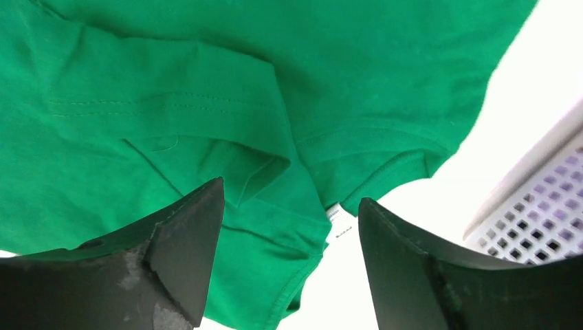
<question>Tap the folded sleeve at x=227, y=131 on its right side, camera view. Does the folded sleeve at x=227, y=131 end up closer or farther, relative to the small white tag at x=338, y=223?</question>
<answer>farther</answer>
<question>Asked which side of the folded sleeve at x=227, y=131 the small white tag at x=338, y=223 is on, which answer would be a lie, right or left?</question>
<answer>left</answer>
